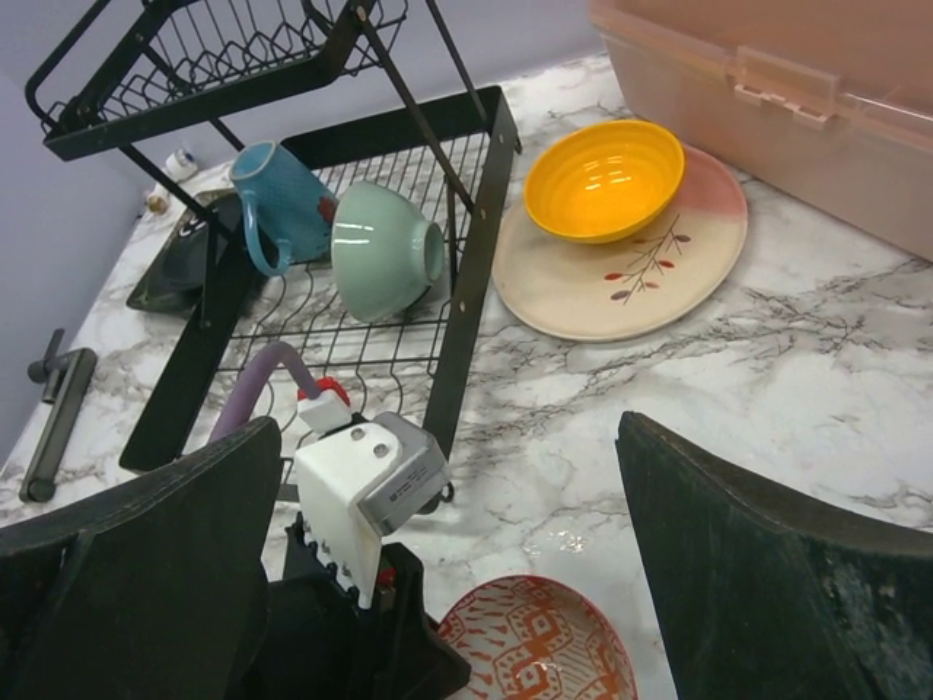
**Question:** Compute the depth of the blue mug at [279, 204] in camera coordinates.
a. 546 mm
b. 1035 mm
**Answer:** a

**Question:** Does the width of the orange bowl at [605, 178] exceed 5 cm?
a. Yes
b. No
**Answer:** a

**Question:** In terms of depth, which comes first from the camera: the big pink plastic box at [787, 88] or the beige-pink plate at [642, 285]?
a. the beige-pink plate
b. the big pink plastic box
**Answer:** b

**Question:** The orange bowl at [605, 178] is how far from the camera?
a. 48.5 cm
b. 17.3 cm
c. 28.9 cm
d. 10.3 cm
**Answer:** a

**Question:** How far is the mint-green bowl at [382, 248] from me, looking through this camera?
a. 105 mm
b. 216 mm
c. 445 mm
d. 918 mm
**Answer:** c

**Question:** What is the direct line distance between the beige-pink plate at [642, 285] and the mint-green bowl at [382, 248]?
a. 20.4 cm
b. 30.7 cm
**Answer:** a

